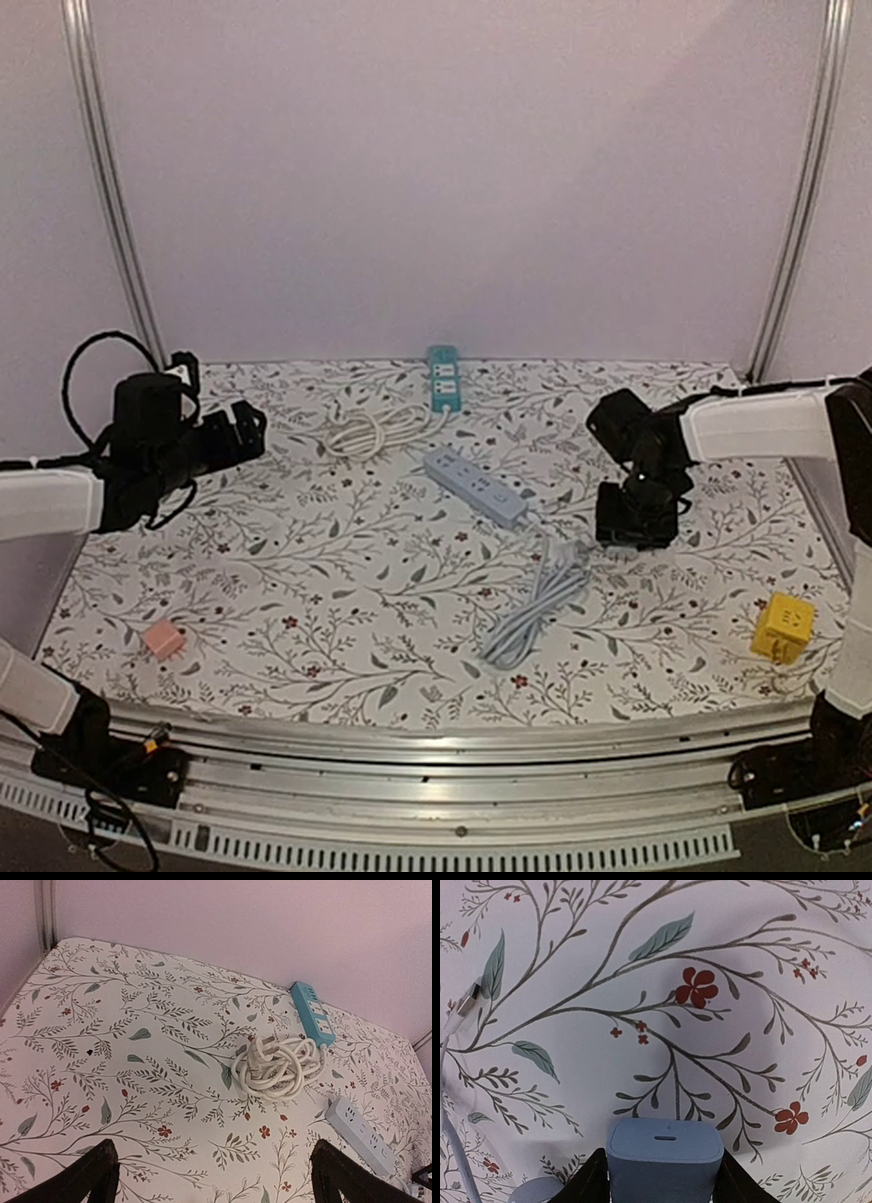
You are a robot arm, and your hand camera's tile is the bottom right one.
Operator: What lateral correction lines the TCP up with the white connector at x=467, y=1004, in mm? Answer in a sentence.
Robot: Measured left/right from the fingertips, the white connector at x=467, y=1004 sits 92 mm to the left.
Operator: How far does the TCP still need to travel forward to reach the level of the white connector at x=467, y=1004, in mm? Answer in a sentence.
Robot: Looking down the gripper's axis, the fingertips are behind the white connector at x=467, y=1004 by 21 mm.
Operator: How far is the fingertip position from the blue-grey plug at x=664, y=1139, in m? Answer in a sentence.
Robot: The distance separating the blue-grey plug at x=664, y=1139 from the fingertips is 0.02 m.
